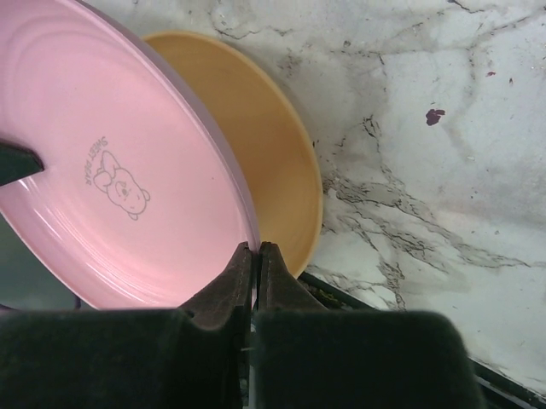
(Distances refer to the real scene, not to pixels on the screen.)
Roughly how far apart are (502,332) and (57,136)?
0.293m

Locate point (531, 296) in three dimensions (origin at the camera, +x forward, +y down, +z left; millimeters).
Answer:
(189, 51, -146)

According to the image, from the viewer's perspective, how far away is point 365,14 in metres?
0.170

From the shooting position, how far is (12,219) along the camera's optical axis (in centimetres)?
22.1

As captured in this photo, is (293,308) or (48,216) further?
(48,216)

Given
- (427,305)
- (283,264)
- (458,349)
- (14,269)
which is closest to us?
(458,349)

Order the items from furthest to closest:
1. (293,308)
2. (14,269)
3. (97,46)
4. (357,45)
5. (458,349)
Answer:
(14,269)
(357,45)
(97,46)
(293,308)
(458,349)

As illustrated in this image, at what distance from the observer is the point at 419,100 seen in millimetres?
174

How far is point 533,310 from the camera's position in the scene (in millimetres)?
191

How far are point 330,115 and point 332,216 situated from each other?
0.068 meters

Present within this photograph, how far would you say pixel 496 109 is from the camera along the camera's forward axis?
6.30 inches

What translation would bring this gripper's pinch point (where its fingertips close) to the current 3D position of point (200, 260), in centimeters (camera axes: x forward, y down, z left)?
(3.7, 1.0, 3.6)

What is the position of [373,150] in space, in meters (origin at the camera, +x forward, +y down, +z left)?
(0.197, -0.033, -0.058)

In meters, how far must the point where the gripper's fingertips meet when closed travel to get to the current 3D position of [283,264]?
0.034

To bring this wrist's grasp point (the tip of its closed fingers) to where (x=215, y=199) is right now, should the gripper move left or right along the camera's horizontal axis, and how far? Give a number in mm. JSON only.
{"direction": "left", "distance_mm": 22}

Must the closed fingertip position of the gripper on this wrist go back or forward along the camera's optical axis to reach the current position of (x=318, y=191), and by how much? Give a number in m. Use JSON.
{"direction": "forward", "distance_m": 0.050}

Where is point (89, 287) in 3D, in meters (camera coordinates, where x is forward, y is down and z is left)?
(0.231, 0.056, 0.130)

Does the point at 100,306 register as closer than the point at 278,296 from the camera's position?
No

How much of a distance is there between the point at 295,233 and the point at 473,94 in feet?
0.426

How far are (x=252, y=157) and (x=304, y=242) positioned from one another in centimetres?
6.6

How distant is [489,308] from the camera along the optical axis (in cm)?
20.4

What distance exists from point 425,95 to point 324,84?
5.6 cm

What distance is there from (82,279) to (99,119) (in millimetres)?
123

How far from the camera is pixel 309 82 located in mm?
198

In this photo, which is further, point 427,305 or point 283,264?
point 427,305

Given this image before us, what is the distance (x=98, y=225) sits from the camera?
0.716 feet

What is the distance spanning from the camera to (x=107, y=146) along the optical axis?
0.176 metres
